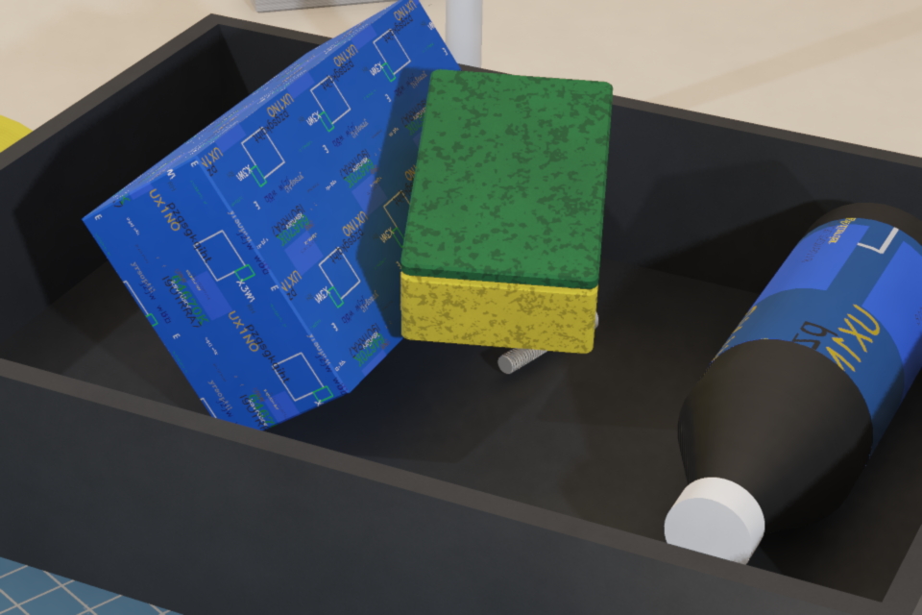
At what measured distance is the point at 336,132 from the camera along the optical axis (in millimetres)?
846

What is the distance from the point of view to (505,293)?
2.607 ft

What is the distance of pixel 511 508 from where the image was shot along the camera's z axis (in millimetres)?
677

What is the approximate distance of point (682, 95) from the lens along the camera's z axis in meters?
1.126

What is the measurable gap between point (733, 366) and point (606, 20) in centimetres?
47.1

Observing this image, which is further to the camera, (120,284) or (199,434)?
(120,284)

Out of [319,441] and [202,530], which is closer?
[202,530]

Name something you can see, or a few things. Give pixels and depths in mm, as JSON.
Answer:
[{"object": "sponge", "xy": [507, 211], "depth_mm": 809}]

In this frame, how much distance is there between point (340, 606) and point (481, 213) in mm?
163

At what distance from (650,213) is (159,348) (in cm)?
21.3

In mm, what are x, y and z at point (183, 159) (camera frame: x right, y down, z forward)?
(-98, -52, 798)

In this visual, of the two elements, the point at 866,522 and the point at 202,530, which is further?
the point at 866,522

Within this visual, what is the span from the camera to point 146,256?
81.1 centimetres

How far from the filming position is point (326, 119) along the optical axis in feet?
2.767

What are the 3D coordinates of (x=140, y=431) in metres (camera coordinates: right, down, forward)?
(-0.102, 0.040, 0.722)

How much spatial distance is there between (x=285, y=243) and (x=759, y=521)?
0.642 ft

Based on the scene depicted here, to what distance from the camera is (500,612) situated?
2.265ft

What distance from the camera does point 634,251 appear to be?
0.960 m
